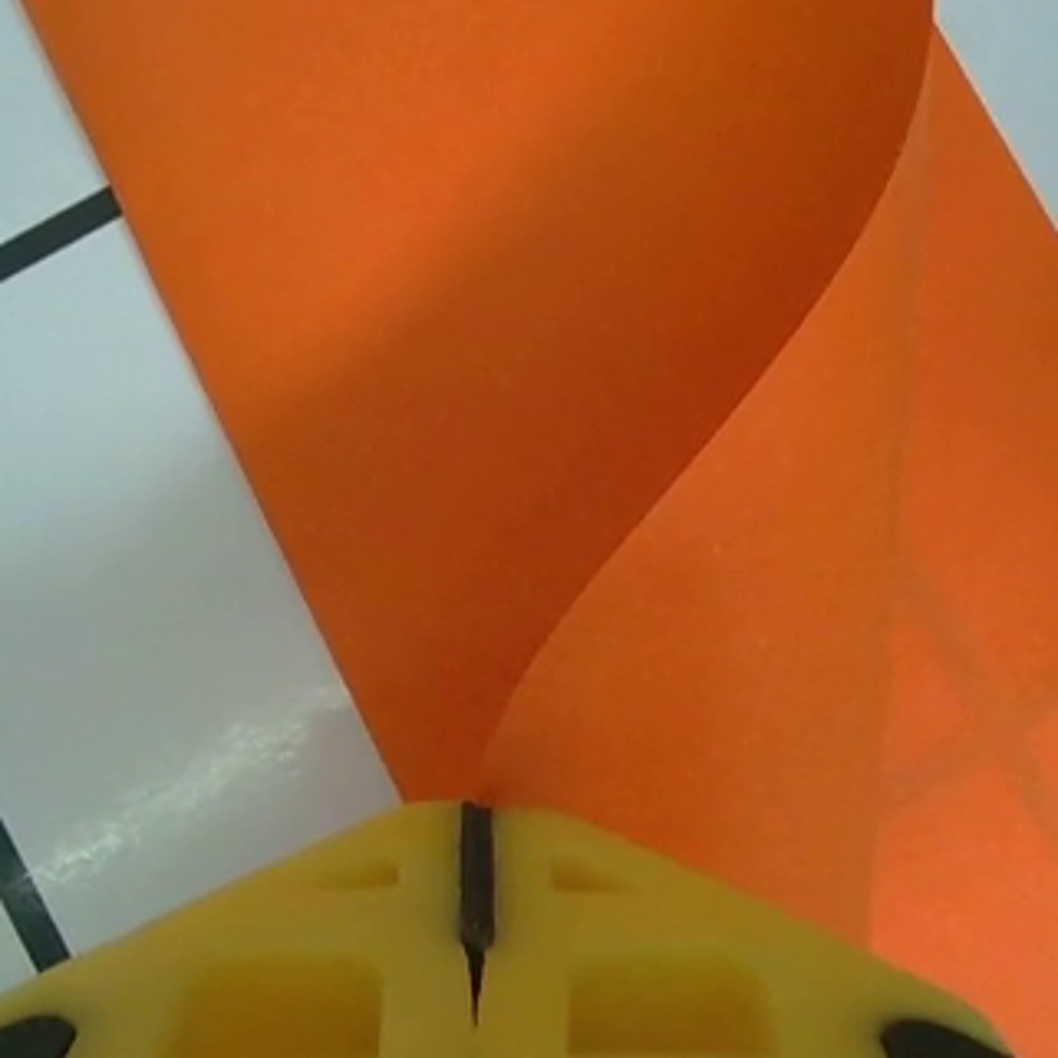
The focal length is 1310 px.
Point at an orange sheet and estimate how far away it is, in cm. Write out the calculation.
Location: (650, 311)
Edges: (292, 563), (1025, 194)
Size in the image = √((1025 - 292)² + (563 - 194)²) = 821 px
Actual size ≈ 9.4 cm
Distance = focal length × actual size / size in the image = 1310 × 9.4 / 821 = 15.0 cm
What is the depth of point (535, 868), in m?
0.080
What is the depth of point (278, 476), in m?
0.145
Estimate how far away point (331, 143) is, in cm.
15.0
